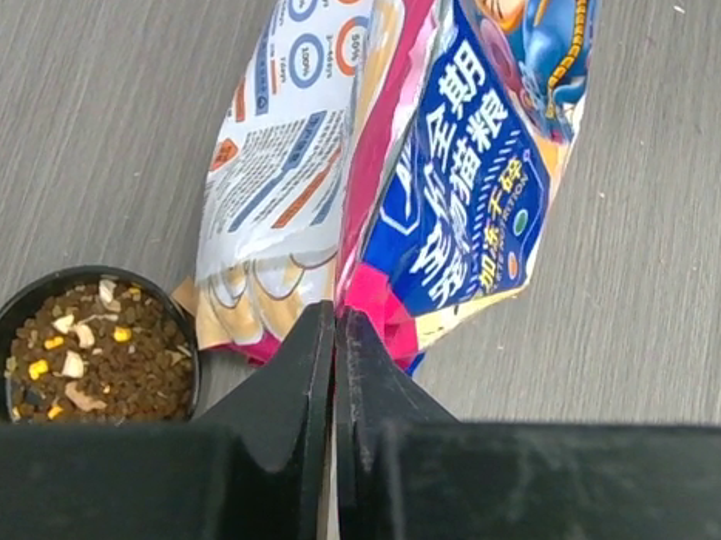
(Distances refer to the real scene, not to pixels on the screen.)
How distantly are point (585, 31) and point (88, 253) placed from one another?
327 millimetres

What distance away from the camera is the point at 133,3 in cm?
46.6

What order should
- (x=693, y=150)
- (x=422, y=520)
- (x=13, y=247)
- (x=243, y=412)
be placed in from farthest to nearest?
(x=693, y=150) → (x=13, y=247) → (x=243, y=412) → (x=422, y=520)

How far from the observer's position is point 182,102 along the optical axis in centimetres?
45.5

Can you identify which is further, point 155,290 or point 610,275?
point 610,275

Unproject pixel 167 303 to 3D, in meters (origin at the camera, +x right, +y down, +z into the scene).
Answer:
(-0.111, 0.019, 0.382)

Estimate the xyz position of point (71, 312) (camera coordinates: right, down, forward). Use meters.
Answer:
(-0.171, 0.025, 0.390)

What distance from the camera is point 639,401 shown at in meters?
0.436

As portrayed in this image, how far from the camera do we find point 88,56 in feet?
1.500

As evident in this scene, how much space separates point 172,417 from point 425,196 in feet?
0.833

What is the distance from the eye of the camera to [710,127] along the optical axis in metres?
0.471

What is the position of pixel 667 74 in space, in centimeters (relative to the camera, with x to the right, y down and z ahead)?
(22.0, -14.0, 47.6)

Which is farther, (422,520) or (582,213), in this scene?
(582,213)

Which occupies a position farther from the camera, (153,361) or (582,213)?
(582,213)

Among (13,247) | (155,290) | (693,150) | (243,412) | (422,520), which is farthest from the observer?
(693,150)

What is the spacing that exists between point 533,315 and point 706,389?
0.121 metres

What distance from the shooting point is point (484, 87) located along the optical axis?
231 millimetres

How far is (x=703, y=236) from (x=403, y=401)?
43.3cm

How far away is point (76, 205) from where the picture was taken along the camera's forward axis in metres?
0.439

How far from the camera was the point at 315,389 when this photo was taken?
96mm

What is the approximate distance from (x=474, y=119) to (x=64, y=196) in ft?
1.043

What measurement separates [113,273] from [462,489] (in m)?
0.376

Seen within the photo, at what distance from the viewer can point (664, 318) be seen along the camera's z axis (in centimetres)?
44.7
